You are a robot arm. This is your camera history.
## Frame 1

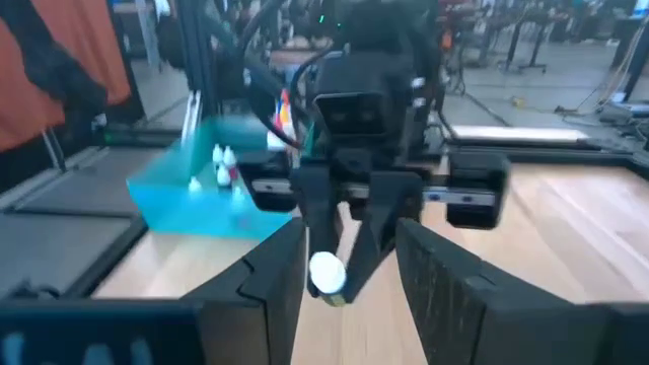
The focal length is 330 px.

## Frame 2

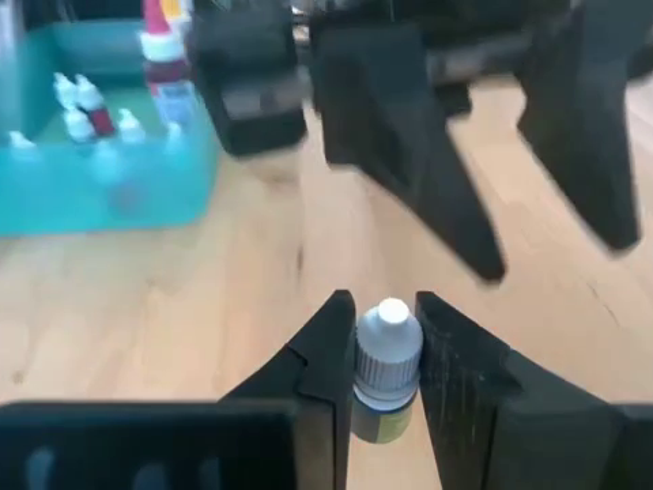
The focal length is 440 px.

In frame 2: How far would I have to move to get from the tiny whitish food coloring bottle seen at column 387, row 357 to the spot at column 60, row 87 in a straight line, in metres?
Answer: 0.4
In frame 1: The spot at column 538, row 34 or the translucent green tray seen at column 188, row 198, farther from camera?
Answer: spot at column 538, row 34
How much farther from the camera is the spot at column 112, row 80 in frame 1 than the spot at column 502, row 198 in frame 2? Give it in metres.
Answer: 2.5
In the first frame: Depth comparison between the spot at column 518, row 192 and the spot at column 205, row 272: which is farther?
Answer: spot at column 518, row 192
